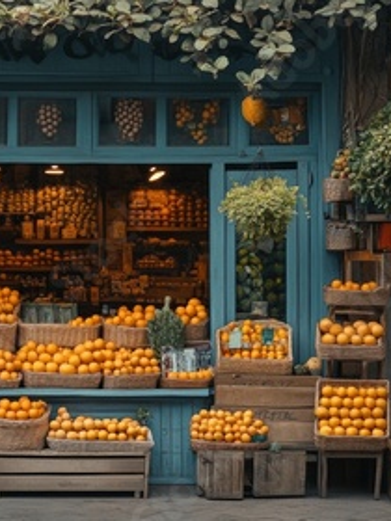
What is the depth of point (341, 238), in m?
13.680
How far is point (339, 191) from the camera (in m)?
13.516
